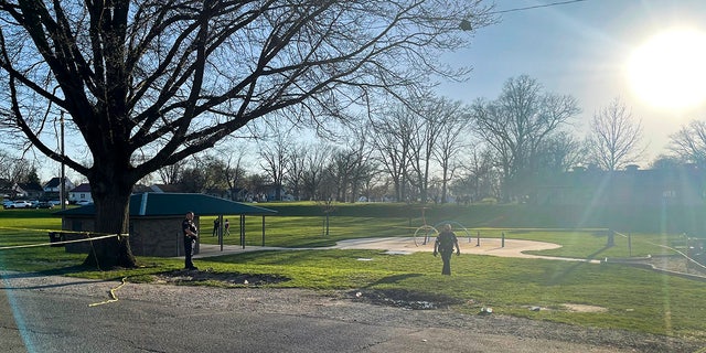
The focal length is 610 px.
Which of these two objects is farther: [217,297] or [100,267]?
[100,267]

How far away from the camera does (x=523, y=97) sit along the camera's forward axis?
7744 centimetres

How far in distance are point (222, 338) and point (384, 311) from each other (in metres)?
3.01

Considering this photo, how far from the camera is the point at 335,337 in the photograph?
7973 millimetres

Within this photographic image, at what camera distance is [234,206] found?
106 feet

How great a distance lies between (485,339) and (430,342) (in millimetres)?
772

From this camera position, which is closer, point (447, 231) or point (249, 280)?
point (249, 280)

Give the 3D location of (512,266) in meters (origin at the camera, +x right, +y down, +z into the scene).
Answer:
(5.75, 3.25, 21.92)

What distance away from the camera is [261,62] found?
52.7ft

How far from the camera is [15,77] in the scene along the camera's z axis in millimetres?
15438

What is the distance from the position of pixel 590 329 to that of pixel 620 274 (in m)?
12.0

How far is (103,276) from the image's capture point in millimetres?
14781

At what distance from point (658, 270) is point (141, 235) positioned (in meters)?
21.5

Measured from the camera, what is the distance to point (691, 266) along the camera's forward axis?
22016mm

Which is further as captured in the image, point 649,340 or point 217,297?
point 217,297

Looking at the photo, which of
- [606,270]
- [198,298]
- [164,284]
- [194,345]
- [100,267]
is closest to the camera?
[194,345]

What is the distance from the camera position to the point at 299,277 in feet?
48.3

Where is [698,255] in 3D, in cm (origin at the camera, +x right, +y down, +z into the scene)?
(1389, 317, 2439)

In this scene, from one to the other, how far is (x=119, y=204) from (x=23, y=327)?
8.88m

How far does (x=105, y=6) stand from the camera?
1480 cm

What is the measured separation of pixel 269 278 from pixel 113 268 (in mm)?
4723

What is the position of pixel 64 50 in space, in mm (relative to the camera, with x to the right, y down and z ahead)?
(-6969, -3051, 14672)

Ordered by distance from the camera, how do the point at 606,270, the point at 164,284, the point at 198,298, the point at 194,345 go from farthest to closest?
1. the point at 606,270
2. the point at 164,284
3. the point at 198,298
4. the point at 194,345
